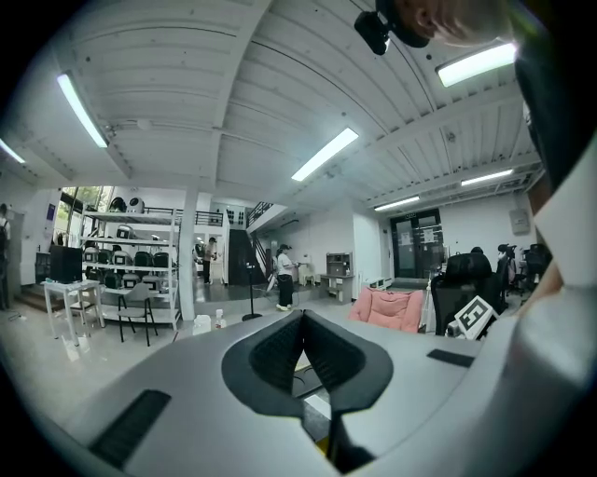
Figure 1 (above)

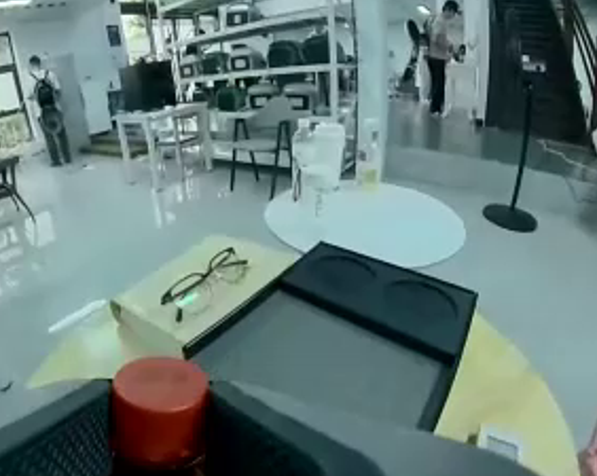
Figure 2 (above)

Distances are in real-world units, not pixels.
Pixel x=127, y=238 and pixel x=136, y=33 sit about 5.38 m from each other.
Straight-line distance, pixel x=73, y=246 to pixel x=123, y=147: 1.56 m.
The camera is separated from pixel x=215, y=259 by 0.49 m.
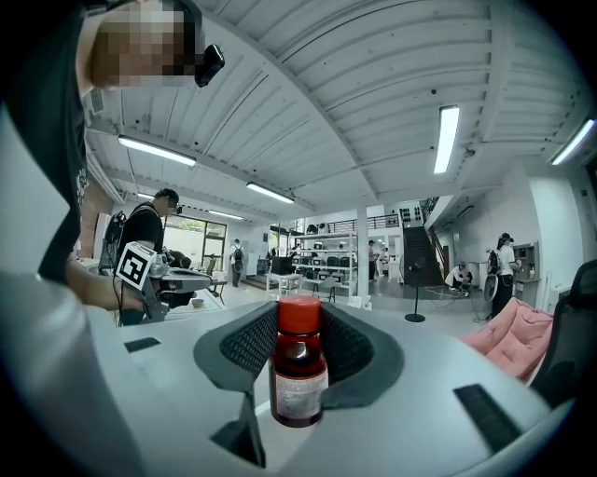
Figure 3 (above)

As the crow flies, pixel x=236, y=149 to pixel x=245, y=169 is 0.62 m.
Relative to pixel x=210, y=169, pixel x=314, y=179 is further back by 0.76 m.
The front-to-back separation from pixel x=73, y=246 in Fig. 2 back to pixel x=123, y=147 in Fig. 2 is 1.06 m.
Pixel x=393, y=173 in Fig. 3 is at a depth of 2.51 m.
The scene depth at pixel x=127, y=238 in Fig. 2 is 2.25 m.
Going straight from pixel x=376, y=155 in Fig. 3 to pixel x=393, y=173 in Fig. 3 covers 0.78 m.
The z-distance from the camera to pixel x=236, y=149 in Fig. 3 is 2.12 m.
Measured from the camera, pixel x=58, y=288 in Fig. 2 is 1.66 m away.
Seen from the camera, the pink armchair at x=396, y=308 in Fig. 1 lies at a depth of 1.14 m.
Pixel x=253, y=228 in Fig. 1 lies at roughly 5.61 m from the camera.
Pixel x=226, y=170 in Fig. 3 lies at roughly 2.55 m from the camera.
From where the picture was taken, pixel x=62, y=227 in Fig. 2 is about 2.38 m away.
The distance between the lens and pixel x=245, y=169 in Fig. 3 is 2.73 m.
